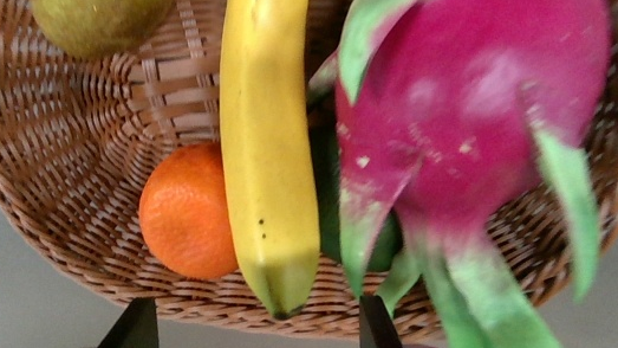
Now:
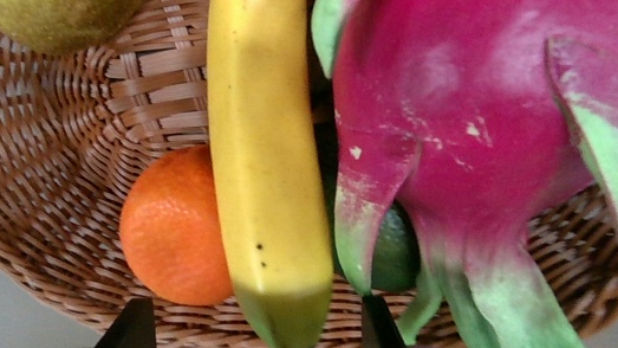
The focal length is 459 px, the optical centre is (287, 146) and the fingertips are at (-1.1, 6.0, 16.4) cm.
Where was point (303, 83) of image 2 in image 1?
[300, 92]
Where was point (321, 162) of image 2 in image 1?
[313, 157]
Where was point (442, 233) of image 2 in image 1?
[425, 224]
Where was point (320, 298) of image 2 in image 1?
[309, 263]
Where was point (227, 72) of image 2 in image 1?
[238, 80]
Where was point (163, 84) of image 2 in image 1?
[178, 88]
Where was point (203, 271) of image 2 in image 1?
[210, 247]
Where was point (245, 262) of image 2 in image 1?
[248, 234]
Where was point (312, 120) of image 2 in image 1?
[307, 123]
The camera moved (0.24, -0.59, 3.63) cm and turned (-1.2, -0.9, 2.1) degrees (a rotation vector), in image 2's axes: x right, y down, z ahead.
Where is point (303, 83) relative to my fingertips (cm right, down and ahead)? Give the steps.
Same point in image 1: (300, 92)
Lens distortion: small
With the camera's turn undone = (300, 92) rotated by (1.2, 0.9, -2.1) degrees = (305, 82)
Shift in x = 305 - 303 = 2 px, too small to triangulate
Estimated depth ≈ 17.3 cm
Right of the camera = (x - centre x) * depth / focal length = (303 - 287) * 17.3 / 459 = 0.6 cm
Down from the camera = (y - centre y) * depth / focal length = (83 - 146) * 17.3 / 459 = -2.4 cm
From the fingertips = (right, down, depth) - fingertips = (0.6, -2.4, 17.3) - (-1.1, 6.0, 16.4) = (1.7, -8.4, 0.9) cm
Would closing now pinch that exact spot? no
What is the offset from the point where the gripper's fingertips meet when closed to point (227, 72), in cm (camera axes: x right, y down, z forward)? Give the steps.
Same point in image 1: (238, 80)
Lens distortion: small
With the camera's turn undone = (238, 80) rotated by (1.2, 0.9, -2.1) degrees = (243, 72)
Shift in x = 243 - 227 = 16 px
Pixels from centre = 243 - 287 = -44 px
Depth = (focal length * move right - pixels from centre * move ahead) / shift = (459 * 0.24 - (-44) * 3.63) / 16 = (110.16 - (-159.72)) / 16 = 269.88 / 16 = 16.9 cm
Right of the camera = (x - centre x) * depth / focal length = (227 - 287) * 16.9 / 459 = -2.2 cm
Down from the camera = (y - centre y) * depth / focal length = (72 - 146) * 16.9 / 459 = -2.7 cm
From the fingertips = (right, down, depth) - fingertips = (-2.2, -2.7, 16.9) - (-1.1, 6.0, 16.4) = (-1.1, -8.7, 0.5) cm
Would closing now pinch that exact spot? no
